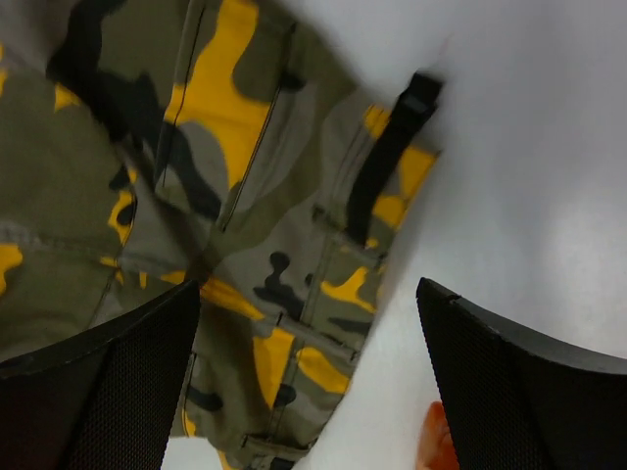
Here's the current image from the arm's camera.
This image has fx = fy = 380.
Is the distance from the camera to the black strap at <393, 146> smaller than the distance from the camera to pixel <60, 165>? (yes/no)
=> yes
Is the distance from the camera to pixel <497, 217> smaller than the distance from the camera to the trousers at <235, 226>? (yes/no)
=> yes
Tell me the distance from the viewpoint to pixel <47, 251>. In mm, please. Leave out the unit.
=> 261
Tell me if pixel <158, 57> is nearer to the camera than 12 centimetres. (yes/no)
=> no
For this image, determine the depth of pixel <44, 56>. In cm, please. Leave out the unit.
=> 23.1
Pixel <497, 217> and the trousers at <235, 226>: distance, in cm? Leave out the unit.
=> 15.9
